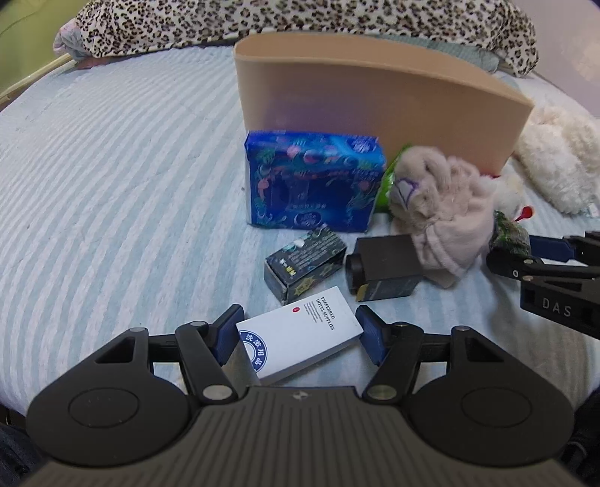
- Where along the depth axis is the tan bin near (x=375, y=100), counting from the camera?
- 6.6 inches.
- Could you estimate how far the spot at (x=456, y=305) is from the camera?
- 6.9 inches.
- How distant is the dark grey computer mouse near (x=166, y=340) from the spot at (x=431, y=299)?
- I don't see the dark grey computer mouse anywhere in the frame.
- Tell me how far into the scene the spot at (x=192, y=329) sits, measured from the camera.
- 3.7 inches.
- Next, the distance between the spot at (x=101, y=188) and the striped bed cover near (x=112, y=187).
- 0.5 inches.
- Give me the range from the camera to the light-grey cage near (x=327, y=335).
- This photo doesn't show any light-grey cage.
